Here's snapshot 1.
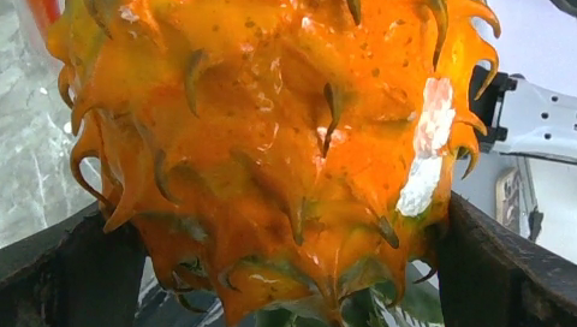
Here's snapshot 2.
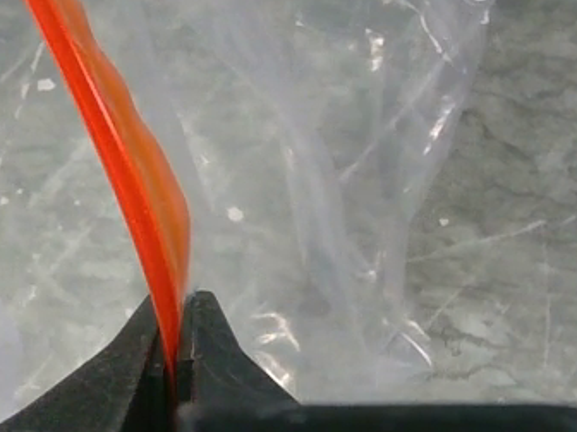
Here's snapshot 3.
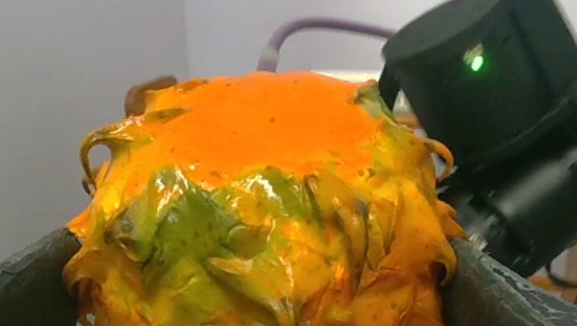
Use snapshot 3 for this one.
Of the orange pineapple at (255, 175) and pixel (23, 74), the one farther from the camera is pixel (23, 74).
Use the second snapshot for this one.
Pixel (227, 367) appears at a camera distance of 102 mm.
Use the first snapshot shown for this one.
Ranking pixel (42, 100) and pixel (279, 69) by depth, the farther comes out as pixel (42, 100).
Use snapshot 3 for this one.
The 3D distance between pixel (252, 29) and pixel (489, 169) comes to 621 mm.
